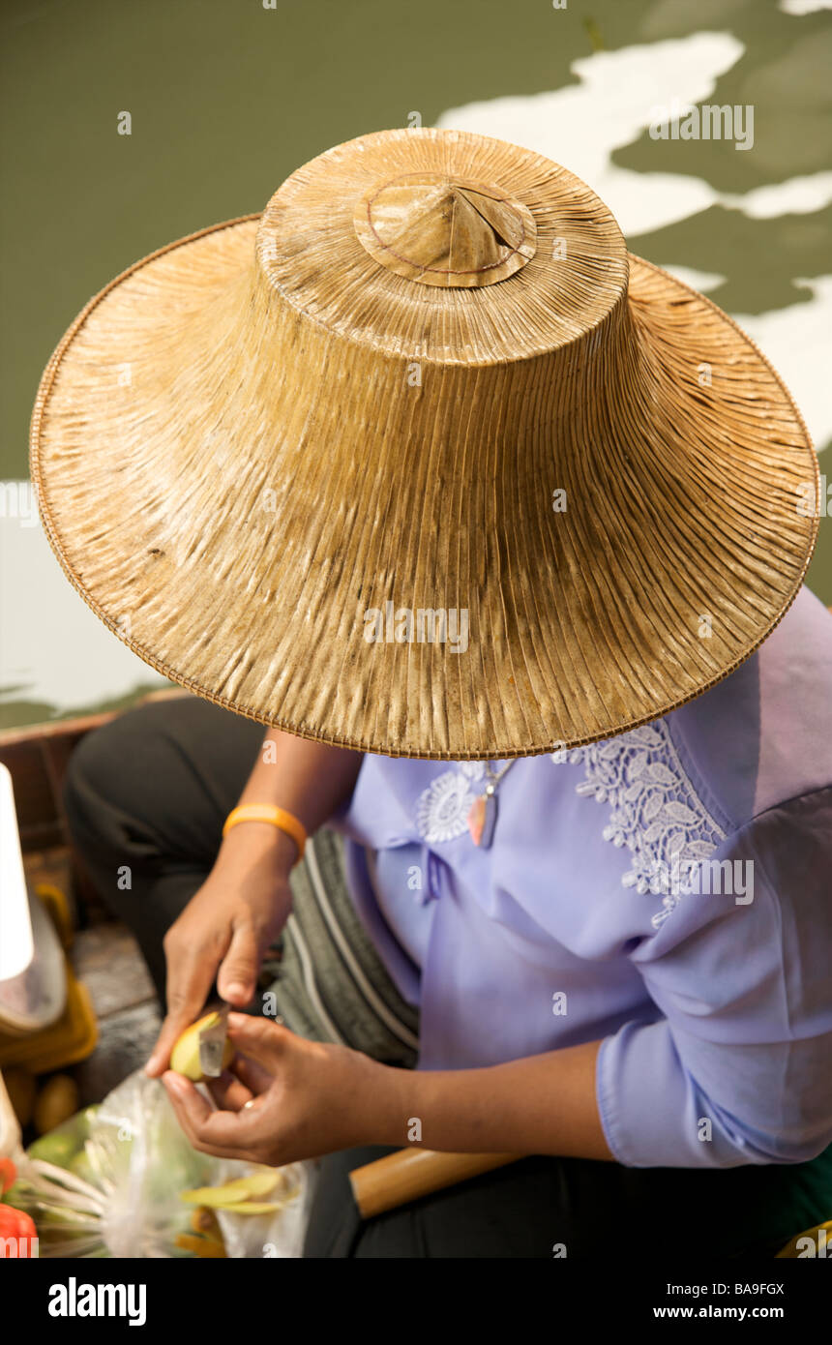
the conical straw hat at (424, 463) - width: 40 cm
farther item, the orange bangle bracelet vs the conical straw hat at (424, 463): The orange bangle bracelet
the hat crown at (442, 252) long side: 18 cm
